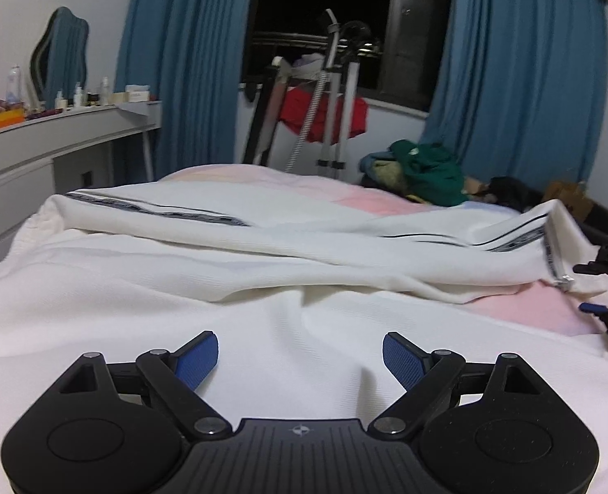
> Say which is more distant from the camera: the surface at [399, 178] or the surface at [258, 45].
The surface at [258, 45]
> What's nearer the camera in this picture, the surface at [72, 93] or the surface at [273, 88]?
The surface at [273, 88]
> what is distance between the surface at [406, 152] and the surface at [152, 63]
A rough figure will do.
1.7 m
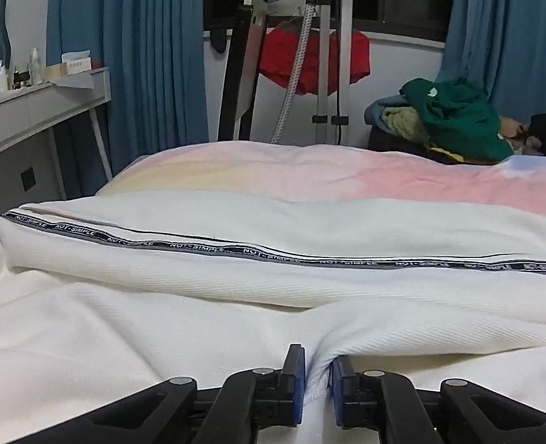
> Say which is more distant from the camera: the surface at [31, 252] or the surface at [372, 33].
The surface at [372, 33]
> What's nearer the camera in this picture, the surface at [97, 57] or the surface at [302, 58]?
The surface at [302, 58]
> what is distance between the surface at [187, 5] and the surface at [372, 33]
A rough figure will do.
0.9 m
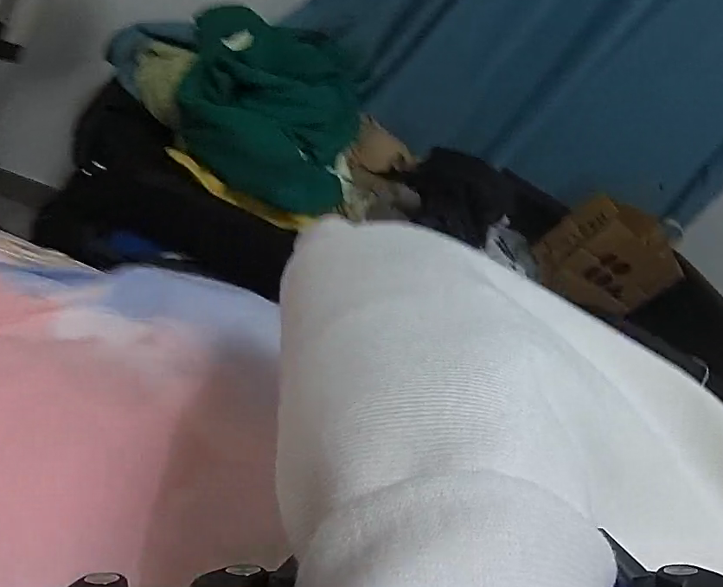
> Say which is more distant from the camera: the surface at [33, 156] or the surface at [187, 41].
The surface at [33, 156]
> What's nearer the camera in this picture, the surface at [163, 408] or the surface at [527, 63]?
The surface at [163, 408]
> what is distance between the surface at [341, 63] and the surface at [105, 299]
A rough figure will do.
1.1 m
